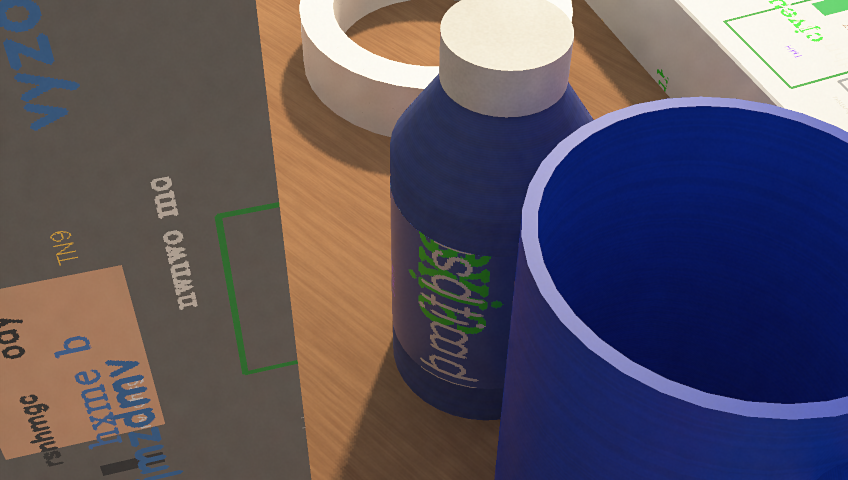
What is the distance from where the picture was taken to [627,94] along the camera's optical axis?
1.368 feet

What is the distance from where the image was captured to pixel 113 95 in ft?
0.388

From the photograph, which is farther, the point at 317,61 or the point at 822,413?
the point at 317,61

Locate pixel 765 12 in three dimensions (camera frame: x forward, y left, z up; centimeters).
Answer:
(38.8, -11.8, 7.8)

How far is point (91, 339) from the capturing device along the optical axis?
0.144 metres

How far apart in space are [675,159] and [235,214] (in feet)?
0.444

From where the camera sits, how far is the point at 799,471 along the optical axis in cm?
19.3

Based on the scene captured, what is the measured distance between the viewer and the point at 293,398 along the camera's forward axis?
165mm

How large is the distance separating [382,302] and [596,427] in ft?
0.497

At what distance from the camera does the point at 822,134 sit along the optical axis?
0.230 metres

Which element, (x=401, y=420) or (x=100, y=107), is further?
(x=401, y=420)

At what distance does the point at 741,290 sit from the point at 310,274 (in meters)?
0.140

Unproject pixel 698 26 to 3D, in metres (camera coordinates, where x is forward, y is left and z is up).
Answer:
(0.384, -0.094, 0.073)

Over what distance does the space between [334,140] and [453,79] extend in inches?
5.96

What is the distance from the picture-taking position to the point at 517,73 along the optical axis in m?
0.243

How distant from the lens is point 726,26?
1.253 ft

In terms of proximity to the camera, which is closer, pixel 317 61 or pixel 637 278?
pixel 637 278
